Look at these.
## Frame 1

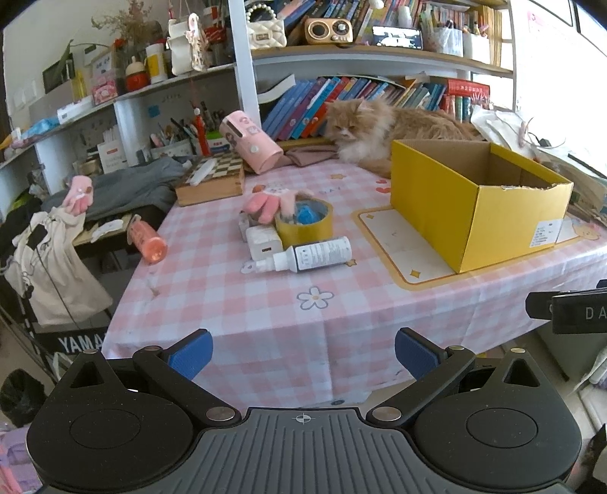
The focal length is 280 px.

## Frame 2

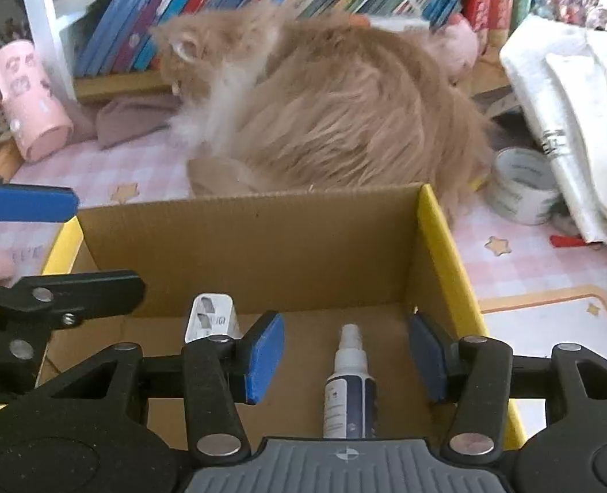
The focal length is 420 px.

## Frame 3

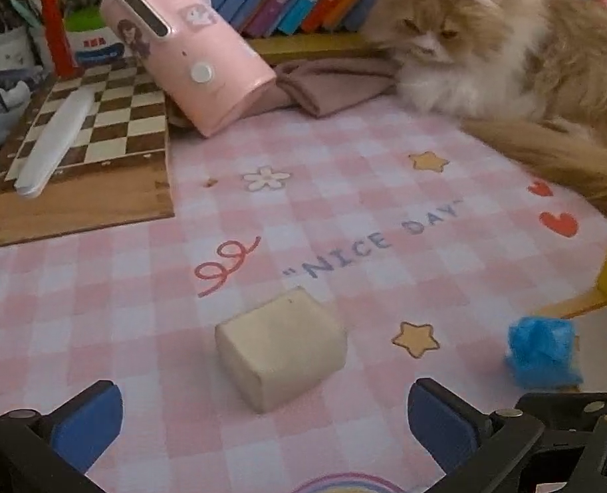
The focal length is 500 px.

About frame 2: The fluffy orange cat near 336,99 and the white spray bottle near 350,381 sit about 23.3 centimetres from each other.
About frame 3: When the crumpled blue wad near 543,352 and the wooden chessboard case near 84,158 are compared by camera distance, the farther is the wooden chessboard case.
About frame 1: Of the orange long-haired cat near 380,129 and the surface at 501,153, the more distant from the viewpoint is the orange long-haired cat near 380,129.
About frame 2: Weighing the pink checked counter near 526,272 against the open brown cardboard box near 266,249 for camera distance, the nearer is the open brown cardboard box.
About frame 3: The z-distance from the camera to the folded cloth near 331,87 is 49.6 centimetres.
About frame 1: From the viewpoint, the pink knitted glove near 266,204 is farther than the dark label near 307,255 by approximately 7.1 centimetres.
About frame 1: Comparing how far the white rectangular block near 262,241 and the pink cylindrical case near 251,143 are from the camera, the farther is the pink cylindrical case.
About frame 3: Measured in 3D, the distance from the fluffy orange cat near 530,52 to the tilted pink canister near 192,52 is 33.0 centimetres.
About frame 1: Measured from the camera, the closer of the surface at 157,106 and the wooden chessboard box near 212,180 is the wooden chessboard box near 212,180.
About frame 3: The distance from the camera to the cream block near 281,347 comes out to 22.6 centimetres.
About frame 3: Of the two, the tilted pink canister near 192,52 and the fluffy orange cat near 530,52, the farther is the fluffy orange cat.
